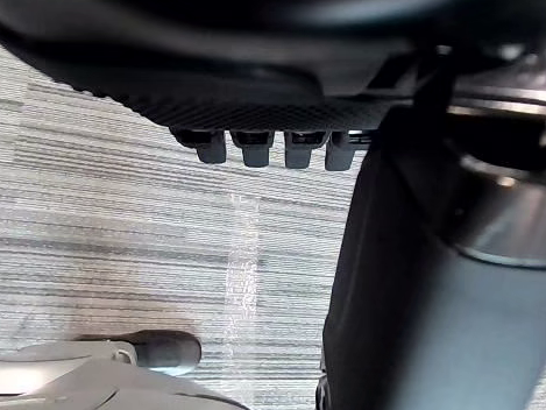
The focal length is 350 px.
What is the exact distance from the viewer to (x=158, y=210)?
0.564m

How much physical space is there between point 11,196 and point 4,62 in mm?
211

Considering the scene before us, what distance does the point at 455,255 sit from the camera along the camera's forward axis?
38mm

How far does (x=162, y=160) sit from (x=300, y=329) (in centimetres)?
36.7

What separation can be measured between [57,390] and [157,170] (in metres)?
0.474

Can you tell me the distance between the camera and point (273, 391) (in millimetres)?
553

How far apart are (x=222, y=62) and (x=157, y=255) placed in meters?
0.543

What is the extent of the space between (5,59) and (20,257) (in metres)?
0.307

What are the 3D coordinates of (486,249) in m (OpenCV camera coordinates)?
(0.023, 0.005, 0.037)

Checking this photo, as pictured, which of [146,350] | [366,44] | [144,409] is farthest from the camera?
[146,350]

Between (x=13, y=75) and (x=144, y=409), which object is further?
(x=13, y=75)

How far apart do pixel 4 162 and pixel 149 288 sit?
282mm

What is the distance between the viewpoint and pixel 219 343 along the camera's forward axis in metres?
0.547

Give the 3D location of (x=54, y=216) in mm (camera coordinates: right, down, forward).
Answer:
(-328, 17, 528)

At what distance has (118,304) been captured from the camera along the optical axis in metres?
0.525

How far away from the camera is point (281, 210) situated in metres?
0.614

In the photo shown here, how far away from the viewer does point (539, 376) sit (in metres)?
0.042

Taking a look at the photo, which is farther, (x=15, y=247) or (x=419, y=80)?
(x=15, y=247)

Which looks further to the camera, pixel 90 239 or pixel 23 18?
pixel 90 239

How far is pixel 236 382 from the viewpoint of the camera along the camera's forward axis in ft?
1.782

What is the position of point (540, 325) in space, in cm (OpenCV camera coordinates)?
(3.1, 1.4, 3.9)

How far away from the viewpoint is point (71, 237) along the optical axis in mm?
528

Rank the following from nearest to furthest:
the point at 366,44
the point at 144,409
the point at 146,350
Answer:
the point at 366,44
the point at 144,409
the point at 146,350
